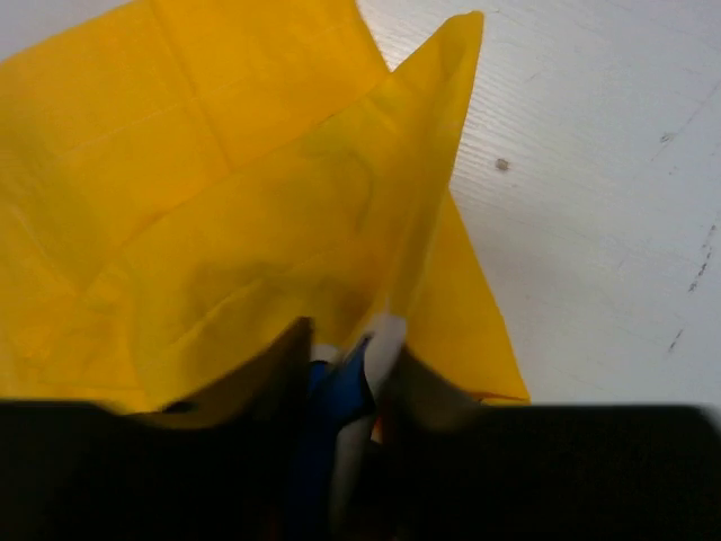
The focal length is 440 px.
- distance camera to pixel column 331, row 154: 18.8 centimeters
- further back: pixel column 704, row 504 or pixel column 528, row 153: pixel column 528, row 153
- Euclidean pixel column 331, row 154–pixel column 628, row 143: 13.2 centimeters
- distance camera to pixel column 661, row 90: 18.9 centimeters
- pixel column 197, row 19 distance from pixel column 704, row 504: 21.6 centimeters
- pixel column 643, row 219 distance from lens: 20.3 centimeters
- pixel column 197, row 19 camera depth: 18.2 centimeters
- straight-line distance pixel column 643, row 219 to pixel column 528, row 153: 6.3 centimeters
